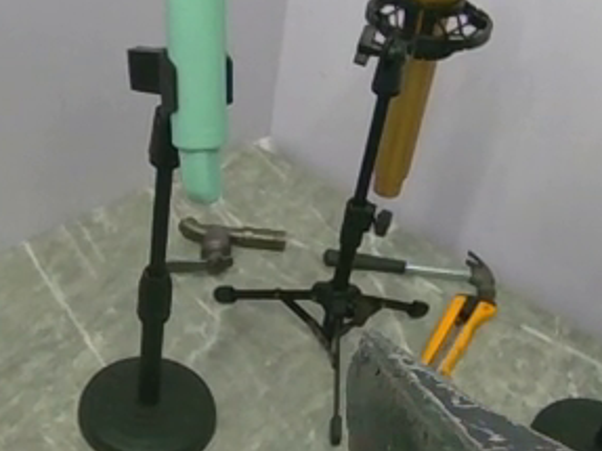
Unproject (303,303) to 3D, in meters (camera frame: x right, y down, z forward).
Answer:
(-0.001, 0.073, 0.860)

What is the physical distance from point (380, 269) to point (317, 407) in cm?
20.5

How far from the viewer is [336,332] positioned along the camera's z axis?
79.5 cm

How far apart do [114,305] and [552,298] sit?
0.44 m

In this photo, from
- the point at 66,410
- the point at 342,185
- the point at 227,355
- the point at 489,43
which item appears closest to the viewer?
the point at 66,410

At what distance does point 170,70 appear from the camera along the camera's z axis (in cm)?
49.7

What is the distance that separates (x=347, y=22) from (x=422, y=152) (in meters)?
0.16

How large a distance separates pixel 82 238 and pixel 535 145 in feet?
1.47

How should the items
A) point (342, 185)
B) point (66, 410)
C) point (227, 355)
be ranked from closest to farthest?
point (66, 410) < point (227, 355) < point (342, 185)

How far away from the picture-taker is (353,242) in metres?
0.73

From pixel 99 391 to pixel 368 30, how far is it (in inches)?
13.71

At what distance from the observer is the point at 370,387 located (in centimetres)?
13.4

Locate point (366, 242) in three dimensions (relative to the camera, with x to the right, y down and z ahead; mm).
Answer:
(64, 18, 957)

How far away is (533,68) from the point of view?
0.87 meters

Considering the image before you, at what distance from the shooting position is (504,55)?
88.5 cm

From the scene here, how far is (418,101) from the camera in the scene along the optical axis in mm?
752

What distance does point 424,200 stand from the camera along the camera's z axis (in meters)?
1.01

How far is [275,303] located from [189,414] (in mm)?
177

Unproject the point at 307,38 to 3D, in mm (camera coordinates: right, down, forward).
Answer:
(4, -208, 1025)

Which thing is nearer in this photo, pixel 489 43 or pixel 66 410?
pixel 66 410

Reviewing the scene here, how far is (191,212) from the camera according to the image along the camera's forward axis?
95.0 cm

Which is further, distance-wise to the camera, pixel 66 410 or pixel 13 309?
pixel 13 309
